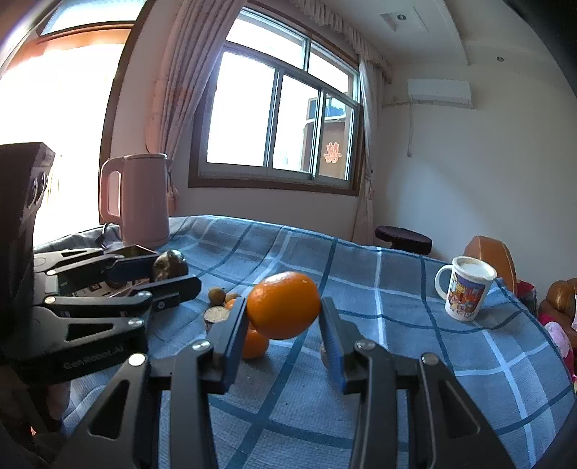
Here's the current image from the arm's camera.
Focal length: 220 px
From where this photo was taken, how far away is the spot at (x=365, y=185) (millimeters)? 2325 mm
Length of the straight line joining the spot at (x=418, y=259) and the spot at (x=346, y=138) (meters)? 2.18 m
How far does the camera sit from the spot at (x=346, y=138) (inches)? 85 in
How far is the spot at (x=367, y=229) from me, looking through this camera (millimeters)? 2393 mm
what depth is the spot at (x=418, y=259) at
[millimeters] 410 mm
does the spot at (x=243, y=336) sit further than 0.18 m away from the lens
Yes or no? No
